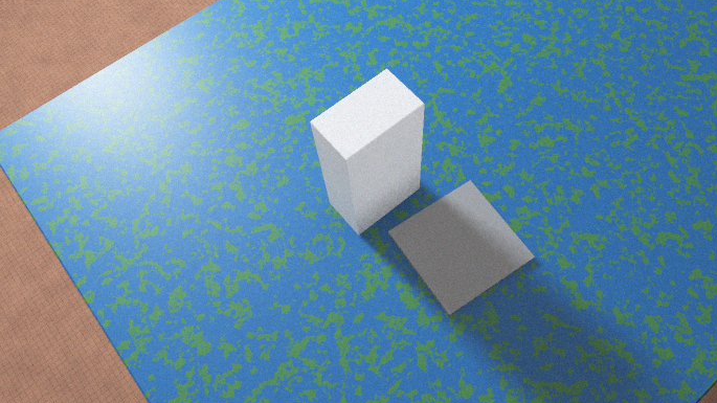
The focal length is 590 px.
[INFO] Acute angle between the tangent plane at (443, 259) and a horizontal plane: 0°
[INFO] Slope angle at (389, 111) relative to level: 0°
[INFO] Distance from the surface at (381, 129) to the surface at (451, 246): 17.5 centimetres
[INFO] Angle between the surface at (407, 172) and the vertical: 0°
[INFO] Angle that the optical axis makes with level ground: 64°
